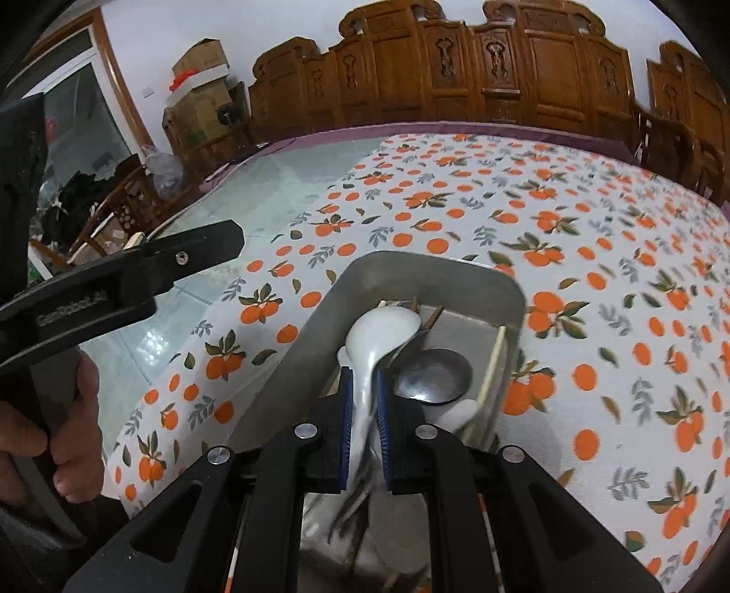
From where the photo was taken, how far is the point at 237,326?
27.0cm

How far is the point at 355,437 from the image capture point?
0.391 feet

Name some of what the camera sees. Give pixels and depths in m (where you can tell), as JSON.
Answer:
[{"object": "metal tray", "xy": [297, 356], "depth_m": 0.169}, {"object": "white ladle", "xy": [381, 331]}]

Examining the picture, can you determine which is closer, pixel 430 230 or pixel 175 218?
pixel 430 230

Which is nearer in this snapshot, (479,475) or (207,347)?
(479,475)

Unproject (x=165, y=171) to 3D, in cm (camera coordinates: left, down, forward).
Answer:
(125.2, -86.7, 129.9)

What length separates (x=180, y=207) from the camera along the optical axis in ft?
4.48

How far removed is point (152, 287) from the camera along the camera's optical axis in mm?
68

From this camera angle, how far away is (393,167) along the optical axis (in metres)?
0.43

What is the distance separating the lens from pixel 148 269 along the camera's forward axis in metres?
0.06

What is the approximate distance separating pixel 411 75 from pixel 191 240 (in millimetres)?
1321

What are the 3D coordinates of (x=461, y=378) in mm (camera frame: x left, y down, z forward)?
(-66, 47, 175)

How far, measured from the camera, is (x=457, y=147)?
17.55 inches

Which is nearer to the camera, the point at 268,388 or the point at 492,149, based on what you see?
the point at 268,388

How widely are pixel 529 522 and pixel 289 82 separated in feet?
6.03

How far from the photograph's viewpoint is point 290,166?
0.60 m

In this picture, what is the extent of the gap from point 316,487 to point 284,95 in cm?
183.3

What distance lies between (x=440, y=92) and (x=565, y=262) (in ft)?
3.68
